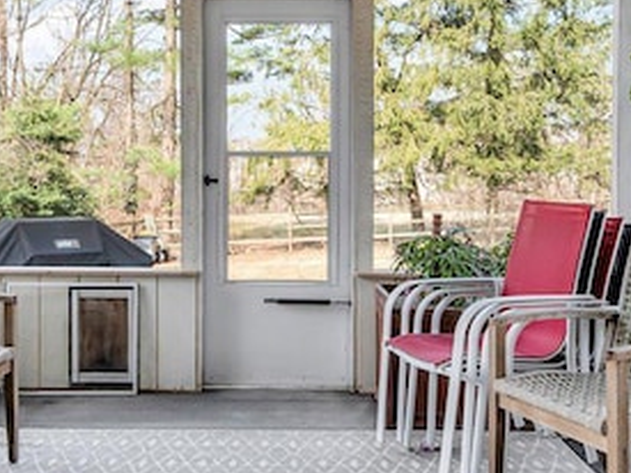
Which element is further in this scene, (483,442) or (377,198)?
(377,198)

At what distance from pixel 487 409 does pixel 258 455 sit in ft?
3.14

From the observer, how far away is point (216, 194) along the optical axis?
4.65m

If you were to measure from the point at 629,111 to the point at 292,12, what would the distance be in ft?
5.78

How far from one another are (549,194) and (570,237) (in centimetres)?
111

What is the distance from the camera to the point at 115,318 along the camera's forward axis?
15.0 ft

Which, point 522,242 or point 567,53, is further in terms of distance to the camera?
point 567,53

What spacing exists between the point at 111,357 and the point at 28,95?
1439mm

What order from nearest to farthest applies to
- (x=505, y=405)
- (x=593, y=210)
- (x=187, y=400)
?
(x=505, y=405) → (x=593, y=210) → (x=187, y=400)

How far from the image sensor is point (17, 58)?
15.2 ft

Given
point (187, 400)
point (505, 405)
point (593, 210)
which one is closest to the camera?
point (505, 405)

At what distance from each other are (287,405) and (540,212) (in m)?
1.53

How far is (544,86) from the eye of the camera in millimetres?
4607

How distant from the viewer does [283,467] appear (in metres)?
3.41

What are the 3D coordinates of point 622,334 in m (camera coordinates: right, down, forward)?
(1.08, 0.34, 3.23)

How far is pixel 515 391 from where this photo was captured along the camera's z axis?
2871mm

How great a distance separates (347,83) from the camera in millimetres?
4622

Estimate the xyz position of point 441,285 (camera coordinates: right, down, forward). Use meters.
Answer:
(0.53, 0.20, 3.81)

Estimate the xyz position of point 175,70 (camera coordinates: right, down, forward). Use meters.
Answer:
(-0.73, -0.87, 4.59)

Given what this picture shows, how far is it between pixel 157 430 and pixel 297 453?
68 centimetres

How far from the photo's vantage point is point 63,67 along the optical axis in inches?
181

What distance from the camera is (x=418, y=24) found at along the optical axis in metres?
4.61

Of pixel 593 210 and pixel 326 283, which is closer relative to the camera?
pixel 593 210
